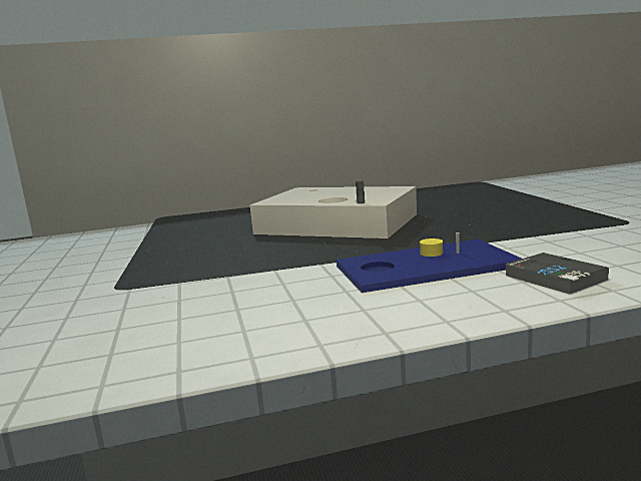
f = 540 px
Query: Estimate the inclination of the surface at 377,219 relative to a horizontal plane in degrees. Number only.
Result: 90
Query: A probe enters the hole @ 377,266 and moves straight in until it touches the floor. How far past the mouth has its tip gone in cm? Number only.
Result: 0.6
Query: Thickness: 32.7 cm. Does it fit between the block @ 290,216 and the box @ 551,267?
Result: No
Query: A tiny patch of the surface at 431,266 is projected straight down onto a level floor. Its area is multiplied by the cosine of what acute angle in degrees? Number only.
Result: 0
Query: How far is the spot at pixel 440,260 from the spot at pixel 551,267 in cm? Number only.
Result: 11.4
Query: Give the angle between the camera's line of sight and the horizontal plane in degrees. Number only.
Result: 14
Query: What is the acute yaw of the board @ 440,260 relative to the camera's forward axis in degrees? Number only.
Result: 78
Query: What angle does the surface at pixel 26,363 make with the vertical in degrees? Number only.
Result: 90
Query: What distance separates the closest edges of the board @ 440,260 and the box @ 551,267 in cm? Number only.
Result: 0.6
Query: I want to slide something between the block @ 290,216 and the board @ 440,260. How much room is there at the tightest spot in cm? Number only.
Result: 8.7
